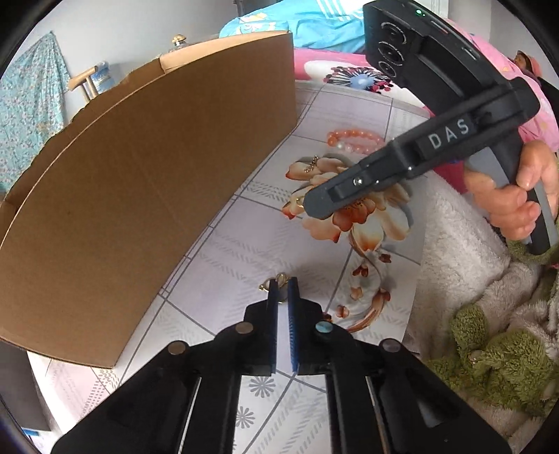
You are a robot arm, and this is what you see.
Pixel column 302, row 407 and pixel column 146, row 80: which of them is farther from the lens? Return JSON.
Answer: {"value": "pixel column 146, row 80"}
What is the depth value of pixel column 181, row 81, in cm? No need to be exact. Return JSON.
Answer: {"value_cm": 8}
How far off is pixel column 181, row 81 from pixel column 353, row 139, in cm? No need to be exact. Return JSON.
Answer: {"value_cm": 18}
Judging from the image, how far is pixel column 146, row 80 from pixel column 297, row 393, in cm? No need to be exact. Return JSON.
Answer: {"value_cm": 38}
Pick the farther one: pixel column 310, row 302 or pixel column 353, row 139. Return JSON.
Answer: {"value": "pixel column 353, row 139"}
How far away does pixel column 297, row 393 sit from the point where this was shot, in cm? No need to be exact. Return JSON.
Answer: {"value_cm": 9}
